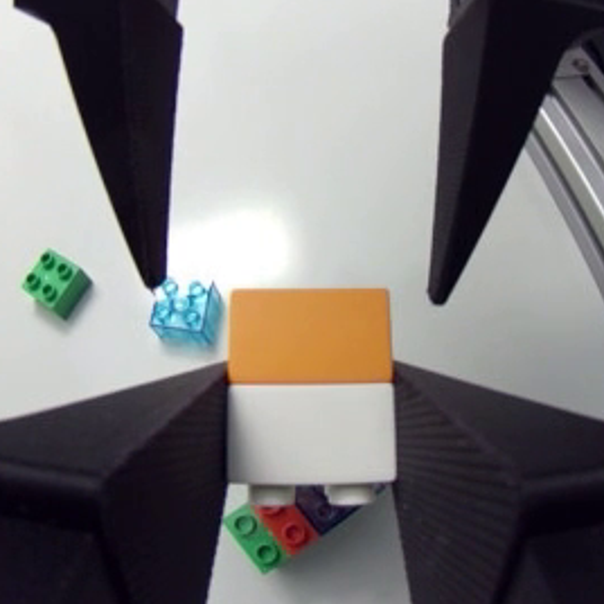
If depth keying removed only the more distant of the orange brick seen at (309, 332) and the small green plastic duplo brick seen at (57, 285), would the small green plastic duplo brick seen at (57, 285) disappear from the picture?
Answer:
yes
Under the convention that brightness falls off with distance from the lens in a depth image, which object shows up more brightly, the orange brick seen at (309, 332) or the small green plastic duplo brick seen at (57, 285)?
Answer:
the orange brick
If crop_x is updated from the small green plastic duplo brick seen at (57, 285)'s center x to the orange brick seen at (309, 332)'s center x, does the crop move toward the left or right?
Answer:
right
